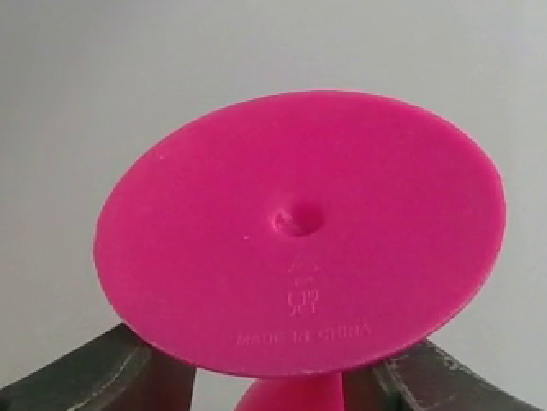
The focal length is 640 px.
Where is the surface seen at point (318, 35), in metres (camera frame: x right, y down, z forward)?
(0.050, -0.186, 0.686)

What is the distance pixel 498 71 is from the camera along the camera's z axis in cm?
68.6

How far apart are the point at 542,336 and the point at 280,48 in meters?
0.427

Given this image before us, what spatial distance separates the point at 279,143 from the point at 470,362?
2.062 feet

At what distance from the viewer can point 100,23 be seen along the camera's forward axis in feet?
2.258

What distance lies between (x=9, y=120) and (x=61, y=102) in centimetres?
5.8

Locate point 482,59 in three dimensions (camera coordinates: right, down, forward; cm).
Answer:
(23.1, -16.1, 68.5)

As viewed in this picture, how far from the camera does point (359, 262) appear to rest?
105 millimetres

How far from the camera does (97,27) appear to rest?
68.8 cm

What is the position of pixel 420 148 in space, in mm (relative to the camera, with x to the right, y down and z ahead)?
(28, -11, 118)

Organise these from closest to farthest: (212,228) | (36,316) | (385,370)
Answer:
(385,370) < (212,228) < (36,316)

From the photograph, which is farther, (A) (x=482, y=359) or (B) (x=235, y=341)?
(A) (x=482, y=359)

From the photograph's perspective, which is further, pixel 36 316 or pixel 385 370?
pixel 36 316

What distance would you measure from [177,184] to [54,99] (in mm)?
612

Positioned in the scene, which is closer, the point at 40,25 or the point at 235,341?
the point at 235,341

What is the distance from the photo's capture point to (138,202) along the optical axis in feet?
0.406

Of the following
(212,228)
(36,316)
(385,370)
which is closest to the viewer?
(385,370)

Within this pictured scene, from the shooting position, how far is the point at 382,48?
686mm

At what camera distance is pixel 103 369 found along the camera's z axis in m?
0.090

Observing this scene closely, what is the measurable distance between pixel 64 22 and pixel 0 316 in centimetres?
32.0

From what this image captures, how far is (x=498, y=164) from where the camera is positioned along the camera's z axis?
0.687m

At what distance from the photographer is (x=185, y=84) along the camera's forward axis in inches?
27.05

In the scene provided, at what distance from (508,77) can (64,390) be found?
68.8 cm
